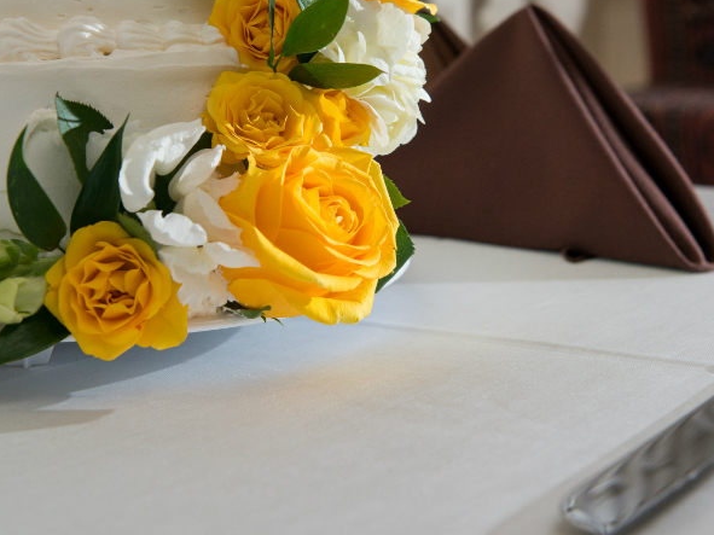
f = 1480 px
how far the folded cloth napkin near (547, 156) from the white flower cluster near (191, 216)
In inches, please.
11.7 inches
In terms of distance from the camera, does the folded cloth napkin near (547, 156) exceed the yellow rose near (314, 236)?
yes
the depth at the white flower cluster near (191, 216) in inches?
24.4 inches
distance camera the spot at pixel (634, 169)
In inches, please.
33.6 inches
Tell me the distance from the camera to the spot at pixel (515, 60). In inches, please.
34.8 inches
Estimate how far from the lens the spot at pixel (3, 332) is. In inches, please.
23.9 inches
